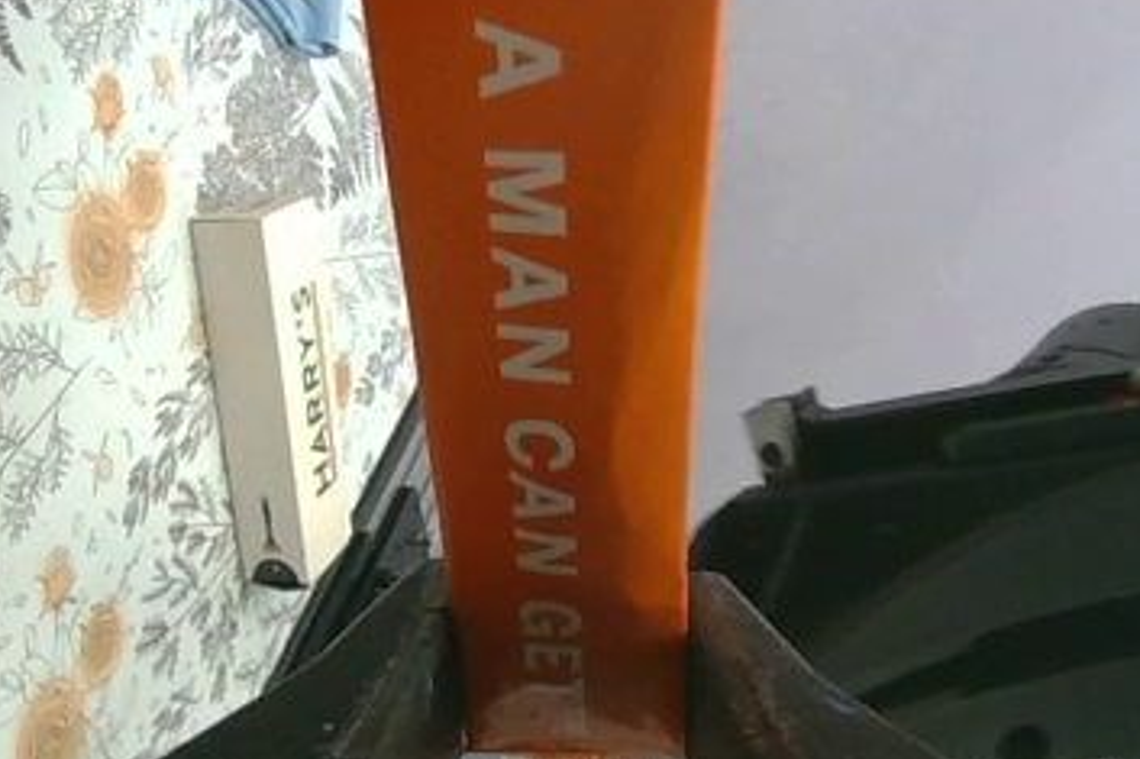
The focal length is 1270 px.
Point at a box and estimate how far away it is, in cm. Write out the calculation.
Pixel: (266, 298)
Endpoints: (253, 214), (307, 582)
Size in pixels = √((307 - 253)² + (582 - 214)²) = 372 px
True size ≈ 16.4 cm
Distance from the camera = focal length · true size / size in pixels = 1270 · 16.4 / 372 = 56.0 cm
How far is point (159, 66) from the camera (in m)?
0.496
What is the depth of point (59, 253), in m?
0.433
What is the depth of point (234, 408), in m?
0.547
